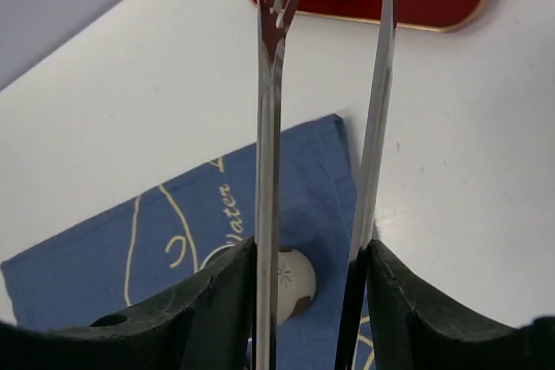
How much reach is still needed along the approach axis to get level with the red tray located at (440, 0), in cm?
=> 21.0 centimeters
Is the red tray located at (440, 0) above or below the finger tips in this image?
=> Above
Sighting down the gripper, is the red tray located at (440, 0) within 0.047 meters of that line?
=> No
